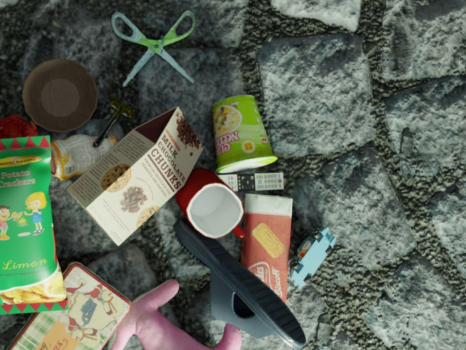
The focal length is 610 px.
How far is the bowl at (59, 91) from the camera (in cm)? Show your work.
Edge pixels: (22, 95), (97, 95)
Physical span ≈ 11.8 cm
Span in pixels = 97 - 22 = 75 px
Depth = focal length · physical span / span in pixels = 610 · 11.8 / 75 = 96.0 cm
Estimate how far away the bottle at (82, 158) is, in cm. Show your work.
Edge pixels: (51, 162), (117, 142)
Physical span ≈ 10.8 cm
Span in pixels = √((117 - 51)² + (162 - 142)²) = 69 px
Depth = focal length · physical span / span in pixels = 610 · 10.8 / 69 = 95.5 cm
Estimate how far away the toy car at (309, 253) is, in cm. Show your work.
Edge pixels: (328, 227), (290, 282)
Physical span ≈ 11.0 cm
Span in pixels = √((328 - 290)² + (282 - 227)²) = 67 px
Depth = focal length · physical span / span in pixels = 610 · 11.0 / 67 = 100.1 cm
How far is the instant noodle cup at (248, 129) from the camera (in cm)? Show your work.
Edge pixels: (244, 95), (244, 170)
Physical span ≈ 12.0 cm
Span in pixels = 170 - 95 = 75 px
Depth = focal length · physical span / span in pixels = 610 · 12.0 / 75 = 97.6 cm
